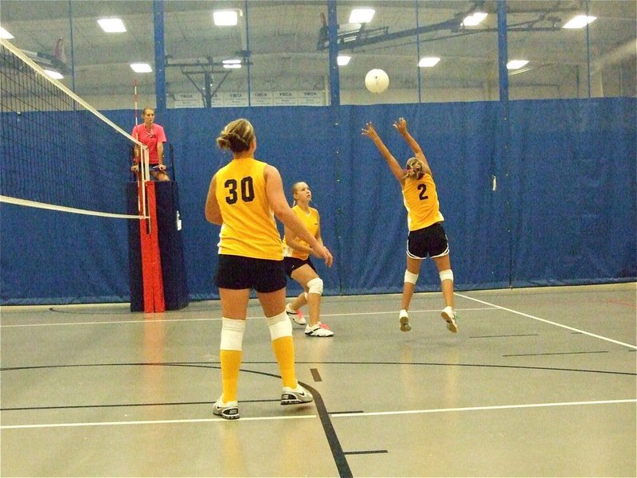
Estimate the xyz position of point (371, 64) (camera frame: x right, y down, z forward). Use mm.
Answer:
(1392, -4573, 18531)

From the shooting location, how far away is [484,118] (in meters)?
11.4

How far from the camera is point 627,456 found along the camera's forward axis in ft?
10.3

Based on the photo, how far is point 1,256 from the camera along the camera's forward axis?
1079 cm

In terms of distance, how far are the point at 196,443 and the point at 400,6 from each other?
14.0 metres

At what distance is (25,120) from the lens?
10812 mm

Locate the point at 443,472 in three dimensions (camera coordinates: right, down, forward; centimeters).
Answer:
(53, 98, 297)

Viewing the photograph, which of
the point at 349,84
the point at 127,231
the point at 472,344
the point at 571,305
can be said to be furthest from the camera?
the point at 349,84

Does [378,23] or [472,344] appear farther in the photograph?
[378,23]

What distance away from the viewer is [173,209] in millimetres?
9977

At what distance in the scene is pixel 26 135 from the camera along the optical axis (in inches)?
419

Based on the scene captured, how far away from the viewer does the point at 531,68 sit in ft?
63.1

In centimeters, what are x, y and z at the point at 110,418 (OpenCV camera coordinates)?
(-119, 103, 403)

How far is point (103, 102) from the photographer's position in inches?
746

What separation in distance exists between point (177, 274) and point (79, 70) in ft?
34.8

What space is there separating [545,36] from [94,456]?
646 inches

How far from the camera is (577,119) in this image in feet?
37.6

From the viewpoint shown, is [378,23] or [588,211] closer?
[588,211]

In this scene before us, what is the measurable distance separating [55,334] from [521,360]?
4.98 meters

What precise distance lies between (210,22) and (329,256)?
13.0 meters

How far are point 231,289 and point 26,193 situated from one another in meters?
6.34

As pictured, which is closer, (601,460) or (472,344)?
(601,460)

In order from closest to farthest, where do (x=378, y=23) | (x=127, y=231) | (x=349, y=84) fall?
(x=127, y=231) → (x=378, y=23) → (x=349, y=84)
